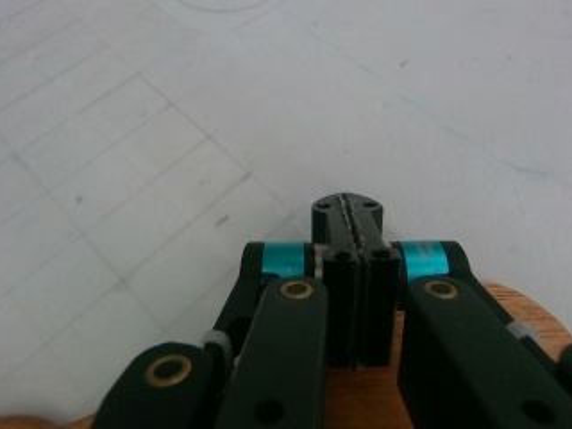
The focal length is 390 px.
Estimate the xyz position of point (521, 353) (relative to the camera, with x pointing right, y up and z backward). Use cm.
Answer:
(3.3, -1.9, -5.3)

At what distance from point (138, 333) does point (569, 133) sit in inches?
5.86

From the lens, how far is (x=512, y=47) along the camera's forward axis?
0.471 feet

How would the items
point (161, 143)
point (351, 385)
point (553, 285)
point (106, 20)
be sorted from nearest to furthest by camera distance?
1. point (351, 385)
2. point (553, 285)
3. point (161, 143)
4. point (106, 20)

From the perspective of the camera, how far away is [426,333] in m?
0.061

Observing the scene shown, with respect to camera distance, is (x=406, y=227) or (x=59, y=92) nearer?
(x=406, y=227)

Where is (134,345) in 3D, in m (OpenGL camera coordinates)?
(-0.039, -0.034, -0.102)

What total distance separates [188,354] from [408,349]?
0.038 m

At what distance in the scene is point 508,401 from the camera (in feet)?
0.150

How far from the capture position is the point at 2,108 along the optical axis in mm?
135

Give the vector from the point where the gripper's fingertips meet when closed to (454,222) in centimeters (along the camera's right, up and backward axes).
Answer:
(3.7, 0.4, -0.2)

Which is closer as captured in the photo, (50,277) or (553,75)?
(50,277)

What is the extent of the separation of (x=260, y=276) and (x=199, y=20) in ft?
0.379

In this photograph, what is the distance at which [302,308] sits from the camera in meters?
0.064

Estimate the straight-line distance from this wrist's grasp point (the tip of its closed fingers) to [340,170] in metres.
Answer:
0.023

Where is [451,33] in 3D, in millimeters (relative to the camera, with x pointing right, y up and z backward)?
(64, 70, -147)

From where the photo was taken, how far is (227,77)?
5.48 inches

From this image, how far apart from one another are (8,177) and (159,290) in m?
0.063

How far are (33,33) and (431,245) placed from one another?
0.163 m

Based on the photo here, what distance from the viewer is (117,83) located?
139 mm

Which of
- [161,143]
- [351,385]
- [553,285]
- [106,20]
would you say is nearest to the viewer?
[351,385]

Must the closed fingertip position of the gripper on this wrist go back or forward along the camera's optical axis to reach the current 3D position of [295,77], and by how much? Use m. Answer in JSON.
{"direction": "forward", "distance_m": 0.027}

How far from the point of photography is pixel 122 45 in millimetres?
147

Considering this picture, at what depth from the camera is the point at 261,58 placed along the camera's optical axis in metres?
0.143

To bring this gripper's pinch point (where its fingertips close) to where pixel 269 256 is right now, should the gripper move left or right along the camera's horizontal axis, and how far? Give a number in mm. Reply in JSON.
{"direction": "left", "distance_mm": 18}
